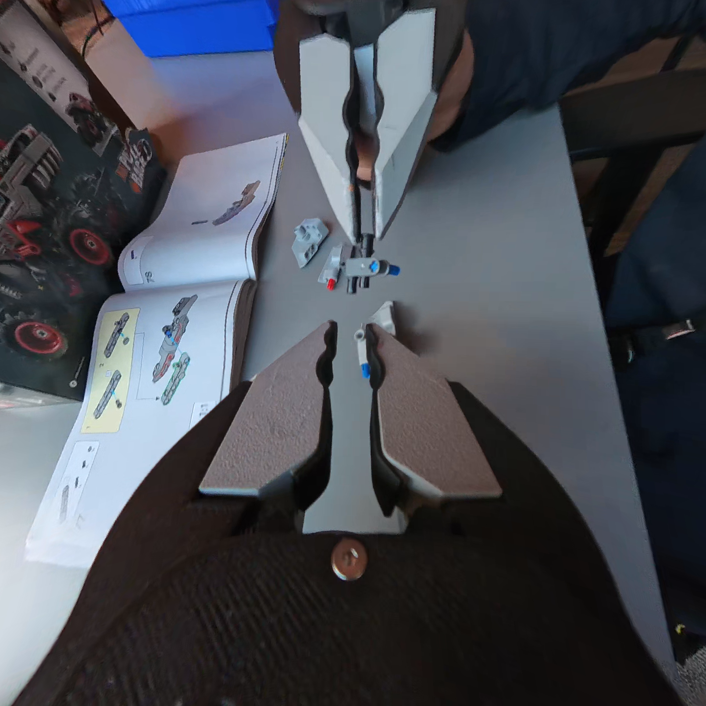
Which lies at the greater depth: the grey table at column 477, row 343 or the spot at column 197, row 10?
The spot at column 197, row 10.
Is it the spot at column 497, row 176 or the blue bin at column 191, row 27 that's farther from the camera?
The blue bin at column 191, row 27.
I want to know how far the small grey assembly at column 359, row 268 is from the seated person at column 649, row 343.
8.2 inches.
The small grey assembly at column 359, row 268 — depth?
5.3 inches.
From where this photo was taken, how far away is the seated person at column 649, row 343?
7.8 inches.
